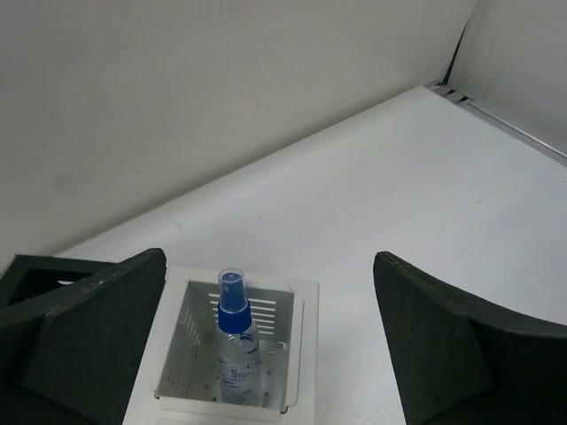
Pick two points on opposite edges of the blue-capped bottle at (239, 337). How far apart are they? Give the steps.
Actual size ~ 2.9 cm
Edges: (216, 339), (258, 336)
Apparent size = sqrt((258 - 216)**2 + (339 - 336)**2) = 42 px
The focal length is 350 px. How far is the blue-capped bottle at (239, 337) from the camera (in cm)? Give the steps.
Depth = focal length * actual size / apparent size = 350 * 2.9 / 42 = 24.2 cm
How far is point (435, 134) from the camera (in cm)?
55.8
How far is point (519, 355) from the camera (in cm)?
5.8
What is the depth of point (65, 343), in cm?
8.3
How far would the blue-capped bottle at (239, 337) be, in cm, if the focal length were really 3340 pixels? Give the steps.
Depth = focal length * actual size / apparent size = 3340 * 2.9 / 42 = 230.6 cm
